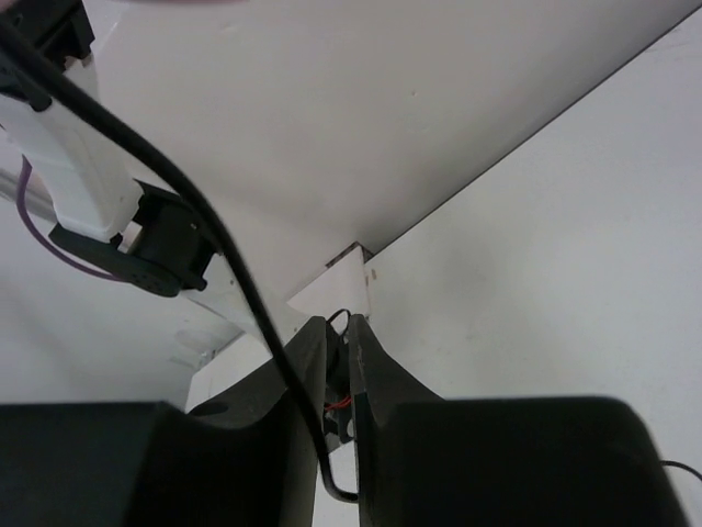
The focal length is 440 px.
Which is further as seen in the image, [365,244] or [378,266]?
[365,244]

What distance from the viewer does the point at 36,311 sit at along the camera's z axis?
3.263 feet

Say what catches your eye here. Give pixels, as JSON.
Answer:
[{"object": "thin black cable", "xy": [234, 258]}]

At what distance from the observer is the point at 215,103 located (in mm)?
693

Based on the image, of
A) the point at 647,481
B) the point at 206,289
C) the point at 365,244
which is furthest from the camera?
the point at 365,244

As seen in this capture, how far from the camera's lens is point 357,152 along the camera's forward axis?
780 mm

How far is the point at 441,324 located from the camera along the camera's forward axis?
2.061ft

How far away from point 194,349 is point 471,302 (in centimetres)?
81.5

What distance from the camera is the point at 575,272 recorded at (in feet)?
1.703

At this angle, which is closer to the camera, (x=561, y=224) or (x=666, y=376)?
(x=666, y=376)

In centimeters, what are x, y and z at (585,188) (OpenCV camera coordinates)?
(30.9, -10.4, 57.3)

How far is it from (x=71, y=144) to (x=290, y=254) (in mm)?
614

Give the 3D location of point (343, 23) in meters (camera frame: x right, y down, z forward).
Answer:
(-0.014, -0.360, 0.639)

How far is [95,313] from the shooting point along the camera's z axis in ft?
3.351

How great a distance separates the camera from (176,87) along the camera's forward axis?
66.9 centimetres

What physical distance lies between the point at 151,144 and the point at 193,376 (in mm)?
686

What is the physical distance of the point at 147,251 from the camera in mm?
420

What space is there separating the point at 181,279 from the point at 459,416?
444 mm
